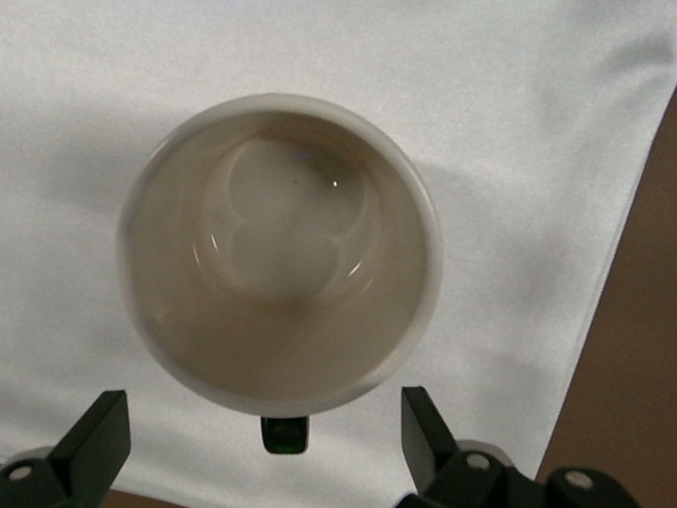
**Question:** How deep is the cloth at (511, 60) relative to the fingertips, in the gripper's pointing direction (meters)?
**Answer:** Approx. 0.047 meters.

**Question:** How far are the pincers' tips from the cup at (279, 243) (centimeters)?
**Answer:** Approx. 7.0 centimeters.

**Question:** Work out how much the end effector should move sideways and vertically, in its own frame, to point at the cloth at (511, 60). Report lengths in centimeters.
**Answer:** Right: 10.3 centimeters; up: 12.6 centimeters.

